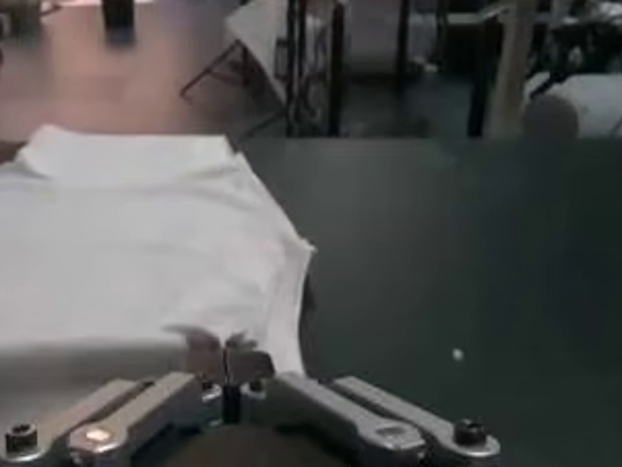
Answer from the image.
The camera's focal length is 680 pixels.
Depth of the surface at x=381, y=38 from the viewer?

166.4in

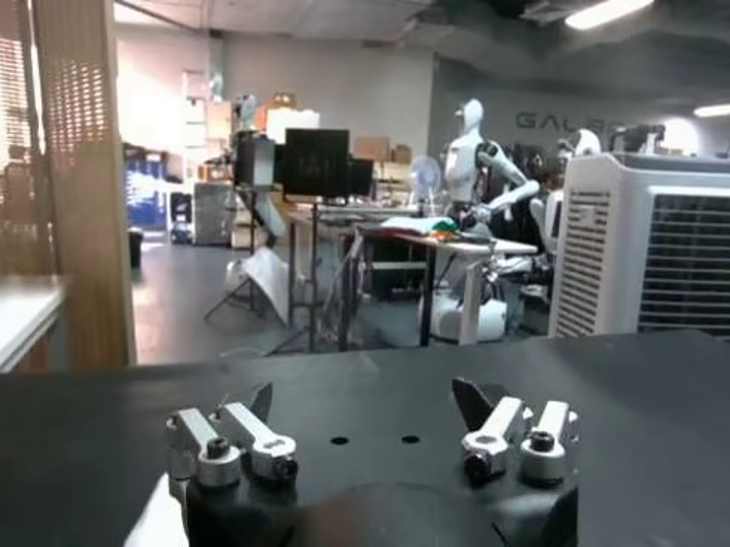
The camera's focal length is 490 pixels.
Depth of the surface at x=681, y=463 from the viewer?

19.1in

